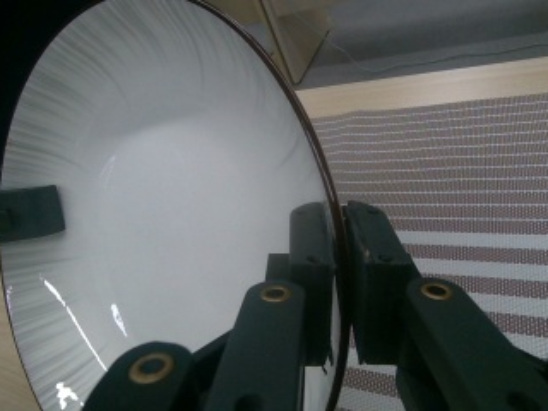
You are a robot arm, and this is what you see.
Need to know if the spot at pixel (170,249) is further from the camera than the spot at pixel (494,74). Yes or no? no
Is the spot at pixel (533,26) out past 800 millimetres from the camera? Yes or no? yes
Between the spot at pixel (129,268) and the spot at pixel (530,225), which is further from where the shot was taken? Of the spot at pixel (530,225) and the spot at pixel (129,268), the more remote from the camera is the spot at pixel (530,225).
